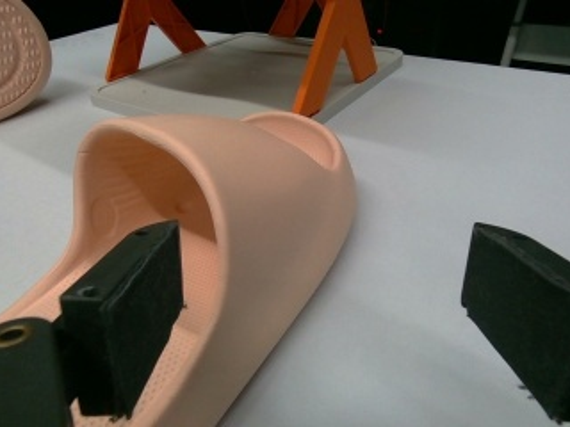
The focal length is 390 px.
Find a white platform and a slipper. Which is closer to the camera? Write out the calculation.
White platform: at (234, 80), depth ≈ 39.1 cm
Slipper: at (250, 177), depth ≈ 14.1 cm
Compare the depths: 14.1 < 39.1
Answer: slipper
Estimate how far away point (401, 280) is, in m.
0.185
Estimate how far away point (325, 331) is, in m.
0.165
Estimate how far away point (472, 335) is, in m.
0.159
